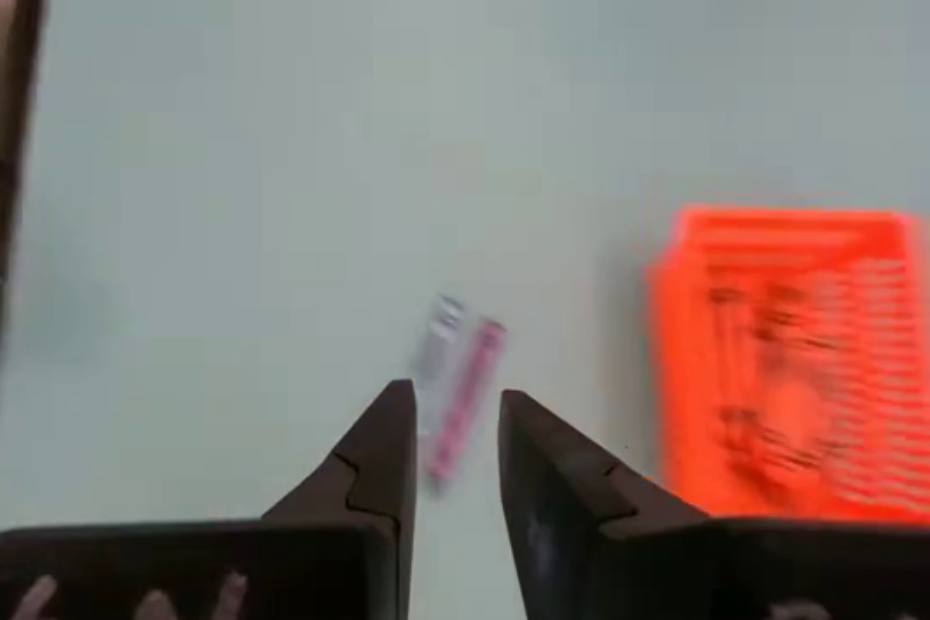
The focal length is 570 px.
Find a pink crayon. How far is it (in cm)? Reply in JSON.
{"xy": [493, 333], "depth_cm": 28.5}
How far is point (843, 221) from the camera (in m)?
0.257
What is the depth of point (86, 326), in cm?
28.2
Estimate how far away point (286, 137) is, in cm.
30.5
